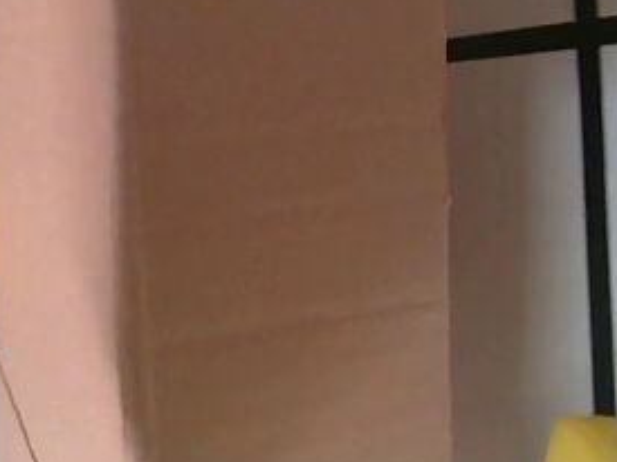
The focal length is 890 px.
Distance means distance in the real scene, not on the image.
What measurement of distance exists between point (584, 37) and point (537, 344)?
0.047 metres

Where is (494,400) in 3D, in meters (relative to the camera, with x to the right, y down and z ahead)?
(0.030, 0.027, 0.150)

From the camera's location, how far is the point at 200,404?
93 mm

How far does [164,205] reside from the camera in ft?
0.284

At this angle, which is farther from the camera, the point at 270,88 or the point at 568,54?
the point at 568,54

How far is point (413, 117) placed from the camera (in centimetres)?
9.8

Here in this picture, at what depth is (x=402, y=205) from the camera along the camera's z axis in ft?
0.325

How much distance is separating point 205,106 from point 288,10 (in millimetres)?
13

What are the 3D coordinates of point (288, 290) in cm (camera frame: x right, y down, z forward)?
(-0.2, 0.6, 9.5)

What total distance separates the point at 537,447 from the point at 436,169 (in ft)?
0.209

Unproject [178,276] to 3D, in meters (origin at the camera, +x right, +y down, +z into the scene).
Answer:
(-0.013, 0.004, 0.089)

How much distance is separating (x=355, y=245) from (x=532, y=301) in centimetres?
5.4

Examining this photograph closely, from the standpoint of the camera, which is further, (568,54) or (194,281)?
(568,54)

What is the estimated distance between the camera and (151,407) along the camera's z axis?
0.090m

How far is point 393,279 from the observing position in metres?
0.100

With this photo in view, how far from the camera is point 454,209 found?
0.152 m

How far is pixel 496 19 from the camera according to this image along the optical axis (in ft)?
0.457

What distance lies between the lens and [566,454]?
9.2 cm

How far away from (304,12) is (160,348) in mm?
37
